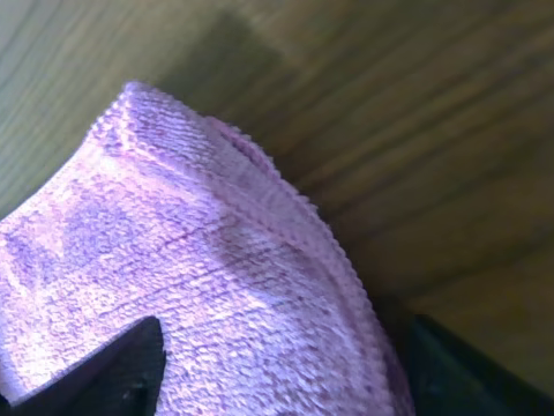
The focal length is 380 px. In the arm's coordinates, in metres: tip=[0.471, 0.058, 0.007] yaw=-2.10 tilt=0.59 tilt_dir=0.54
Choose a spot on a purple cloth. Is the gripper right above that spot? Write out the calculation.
Purple cloth: at (165, 231)
Going straight down, the gripper lands at: (289, 336)
Offset right in the picture ≈ -0.045 m
Offset up in the picture ≈ 0.023 m
Picture right, in the arm's axes = (cos(yaw), sin(yaw)) = (cos(-2.10), sin(-2.10)) = (-0.505, -0.863)
Picture up, in the arm's axes = (-sin(yaw), cos(yaw)) = (0.863, -0.505)
Move = offset right × picture right + offset up × picture up = -0.045 × (-0.505, -0.863) + 0.023 × (0.863, -0.505) = (0.043, 0.027) m
Goal = tip + move = (0.471, 0.058) + (0.043, 0.027) = (0.514, 0.085) m
Length of the move = √(0.043² + 0.027²) = 0.051 m
Lined up (within 0.02 m)? 0.051 ≥ 0.02, so no
